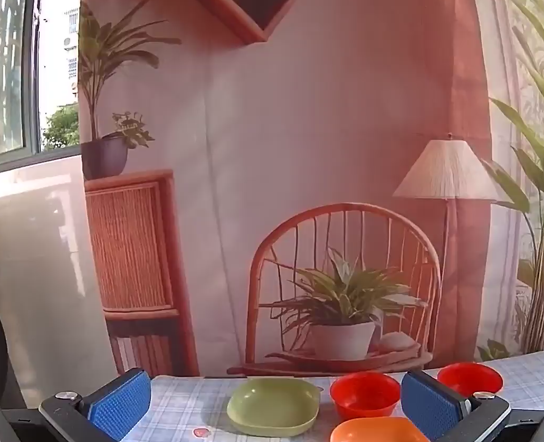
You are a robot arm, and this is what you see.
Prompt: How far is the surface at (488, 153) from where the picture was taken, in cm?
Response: The depth is 76 cm.

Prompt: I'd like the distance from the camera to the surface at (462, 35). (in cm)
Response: The surface at (462, 35) sits about 72 cm away.

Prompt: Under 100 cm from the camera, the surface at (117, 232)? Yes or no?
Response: yes

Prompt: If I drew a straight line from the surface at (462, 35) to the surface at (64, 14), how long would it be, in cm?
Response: 142 cm

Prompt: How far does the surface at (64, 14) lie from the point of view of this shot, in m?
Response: Looks like 1.28 m.

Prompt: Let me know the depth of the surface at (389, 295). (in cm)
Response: The depth is 81 cm.

